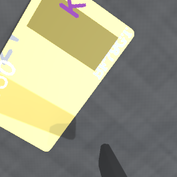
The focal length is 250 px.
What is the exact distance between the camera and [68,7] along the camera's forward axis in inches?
5.10

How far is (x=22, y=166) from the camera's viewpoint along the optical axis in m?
0.154

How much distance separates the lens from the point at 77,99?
144 mm

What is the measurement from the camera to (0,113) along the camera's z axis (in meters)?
0.141

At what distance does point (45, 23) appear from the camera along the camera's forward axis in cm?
13.0

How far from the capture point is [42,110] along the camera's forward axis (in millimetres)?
144

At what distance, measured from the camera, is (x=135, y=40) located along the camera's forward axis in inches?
5.49

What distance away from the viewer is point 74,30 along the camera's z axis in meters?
0.133
